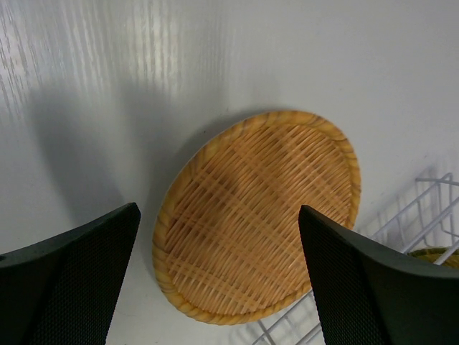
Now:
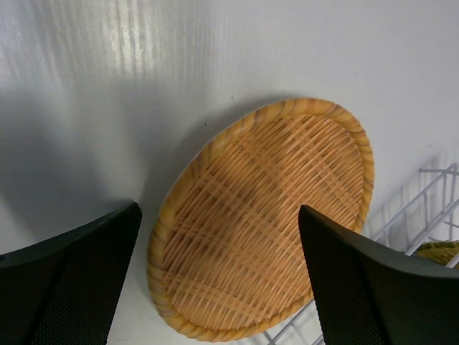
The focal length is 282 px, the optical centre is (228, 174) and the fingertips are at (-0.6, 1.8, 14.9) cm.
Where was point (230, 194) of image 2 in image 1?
[224, 191]
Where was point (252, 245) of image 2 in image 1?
[246, 239]
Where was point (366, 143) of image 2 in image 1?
[350, 150]
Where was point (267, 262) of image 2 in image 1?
[262, 256]
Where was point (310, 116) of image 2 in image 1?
[295, 126]
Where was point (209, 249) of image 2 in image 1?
[206, 238]
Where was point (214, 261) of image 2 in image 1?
[211, 250]
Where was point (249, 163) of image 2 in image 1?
[241, 165]
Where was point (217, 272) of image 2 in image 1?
[214, 260]
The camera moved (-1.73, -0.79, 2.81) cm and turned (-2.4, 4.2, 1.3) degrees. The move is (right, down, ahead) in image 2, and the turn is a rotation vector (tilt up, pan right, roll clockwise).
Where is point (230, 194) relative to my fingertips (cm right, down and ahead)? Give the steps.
Same point in image 1: (224, 191)
Lens distortion: small
With the camera's turn undone = (224, 191) rotated by (2.4, -4.2, -1.3) degrees = (204, 180)
Parallax in x = 204 − 230 = -26 px
Pixels from centre = 204 − 228 = -24 px
Depth = (focal length × move right − pixels from centre × move ahead) ÷ parallax = (282 × (-1.73) − (-24) × 2.81) ÷ (-26) = (-487.86 − (-67.44)) ÷ (-26) = -420.42 ÷ (-26) = 16.2 cm
Right of the camera = (x − centre x) × depth ÷ focal length = (230 − 228) × 16.2 ÷ 282 = 0.1 cm
Down from the camera = (y − centre y) × depth ÷ focal length = (194 − 174) × 16.2 ÷ 282 = 1.1 cm
Offset = (right, down, depth) − fingertips = (0.1, 1.1, 16.2) − (-0.6, 1.8, 14.9) = (0.7, -0.7, 1.3) cm
Would the fingertips close on that exact spot? maybe
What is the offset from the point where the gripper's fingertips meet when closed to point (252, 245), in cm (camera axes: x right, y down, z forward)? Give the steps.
Same point in image 1: (246, 239)
Lens distortion: small
With the camera's turn undone = (246, 239) rotated by (2.4, -4.2, -1.3) degrees = (227, 226)
Parallax in x = 227 − 252 = -25 px
Pixels from centre = 227 − 228 = -1 px
Depth = (focal length × move right − pixels from centre × move ahead) ÷ parallax = (282 × (-1.73) − (-1) × 2.81) ÷ (-25) = (-487.86 − (-2.81)) ÷ (-25) = -485.05 ÷ (-25) = 19.4 cm
Right of the camera = (x − centre x) × depth ÷ focal length = (252 − 228) × 19.4 ÷ 282 = 1.7 cm
Down from the camera = (y − centre y) × depth ÷ focal length = (245 − 174) × 19.4 ÷ 282 = 4.9 cm
Offset = (right, down, depth) − fingertips = (1.7, 4.9, 19.4) − (-0.6, 1.8, 14.9) = (2.3, 3.1, 4.5) cm
Would the fingertips close on that exact spot? no
